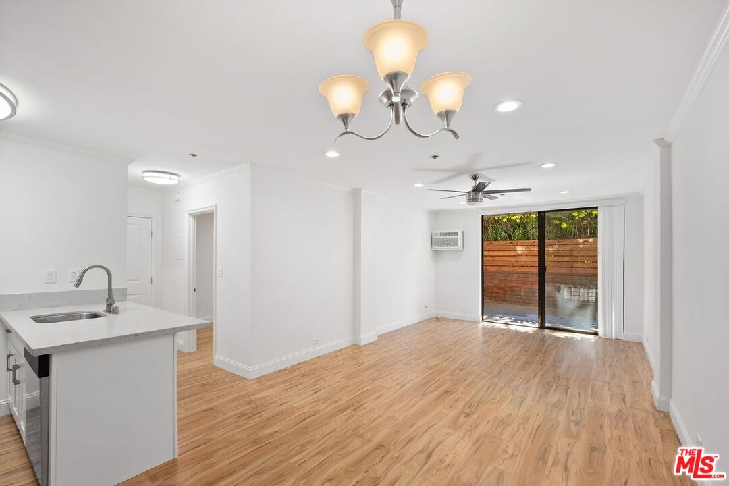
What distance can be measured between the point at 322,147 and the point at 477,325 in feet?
16.5

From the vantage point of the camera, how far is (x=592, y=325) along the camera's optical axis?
596cm

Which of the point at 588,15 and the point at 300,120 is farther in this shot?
the point at 300,120

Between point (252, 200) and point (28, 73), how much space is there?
2.01m

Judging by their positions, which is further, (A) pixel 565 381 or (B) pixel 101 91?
(A) pixel 565 381

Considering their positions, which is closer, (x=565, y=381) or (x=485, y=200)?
(x=565, y=381)

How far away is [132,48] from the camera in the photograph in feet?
5.34

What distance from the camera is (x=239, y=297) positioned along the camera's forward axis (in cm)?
380

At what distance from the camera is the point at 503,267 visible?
689 centimetres

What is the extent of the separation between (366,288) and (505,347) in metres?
2.31

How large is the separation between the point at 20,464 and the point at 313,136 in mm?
3097

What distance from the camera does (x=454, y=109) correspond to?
1410 millimetres

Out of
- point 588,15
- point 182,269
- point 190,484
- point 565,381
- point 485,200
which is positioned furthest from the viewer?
point 485,200

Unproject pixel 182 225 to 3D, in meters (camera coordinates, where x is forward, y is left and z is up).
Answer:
(4.74, 2.63, 0.26)

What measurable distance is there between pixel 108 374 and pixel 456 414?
268 centimetres

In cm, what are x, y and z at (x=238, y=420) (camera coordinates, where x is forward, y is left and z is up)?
(280, 107, -152)

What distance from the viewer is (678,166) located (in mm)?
2514

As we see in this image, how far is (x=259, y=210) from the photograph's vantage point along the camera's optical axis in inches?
149

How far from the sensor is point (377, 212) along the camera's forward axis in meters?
5.87

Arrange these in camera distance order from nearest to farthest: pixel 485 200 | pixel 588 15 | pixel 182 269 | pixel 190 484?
pixel 588 15, pixel 190 484, pixel 182 269, pixel 485 200

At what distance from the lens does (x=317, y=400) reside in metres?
3.17

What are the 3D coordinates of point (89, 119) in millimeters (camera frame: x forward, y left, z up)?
(2533, 2124, 951)

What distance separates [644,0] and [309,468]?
3015mm
